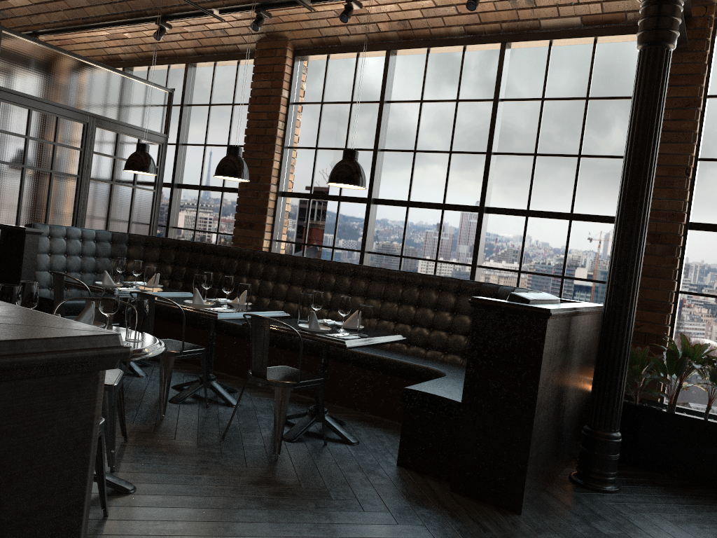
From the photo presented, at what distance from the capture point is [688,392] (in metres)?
4.96

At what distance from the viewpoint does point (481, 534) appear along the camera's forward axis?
3.11m

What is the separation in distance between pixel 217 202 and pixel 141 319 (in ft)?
15.8

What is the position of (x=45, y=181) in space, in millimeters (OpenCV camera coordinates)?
(-3347, -933, 6647)

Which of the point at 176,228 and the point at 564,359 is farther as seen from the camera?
the point at 176,228

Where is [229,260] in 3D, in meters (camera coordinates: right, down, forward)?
(-1.40, -0.10, 6.74)

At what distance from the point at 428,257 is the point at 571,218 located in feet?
4.61

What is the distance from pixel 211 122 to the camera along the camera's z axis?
25.5 feet

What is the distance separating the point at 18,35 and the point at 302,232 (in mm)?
3449

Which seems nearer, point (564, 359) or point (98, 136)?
point (564, 359)

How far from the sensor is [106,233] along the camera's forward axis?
6854 mm

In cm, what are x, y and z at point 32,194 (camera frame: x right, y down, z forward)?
(-343, -79, 654)

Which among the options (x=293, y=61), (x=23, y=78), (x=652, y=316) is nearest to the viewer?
(x=652, y=316)

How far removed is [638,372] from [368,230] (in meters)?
2.95

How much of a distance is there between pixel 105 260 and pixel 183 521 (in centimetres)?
460

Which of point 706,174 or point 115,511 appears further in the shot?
point 706,174

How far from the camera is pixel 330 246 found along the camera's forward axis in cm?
677

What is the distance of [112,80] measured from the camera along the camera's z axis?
23.5 feet

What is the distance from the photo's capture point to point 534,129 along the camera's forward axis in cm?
568

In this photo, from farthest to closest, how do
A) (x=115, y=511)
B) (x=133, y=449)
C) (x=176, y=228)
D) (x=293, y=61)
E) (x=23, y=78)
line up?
(x=176, y=228)
(x=293, y=61)
(x=23, y=78)
(x=133, y=449)
(x=115, y=511)

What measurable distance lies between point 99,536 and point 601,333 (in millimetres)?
3156

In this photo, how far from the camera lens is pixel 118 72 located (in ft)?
23.6

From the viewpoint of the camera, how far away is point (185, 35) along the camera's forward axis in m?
7.52
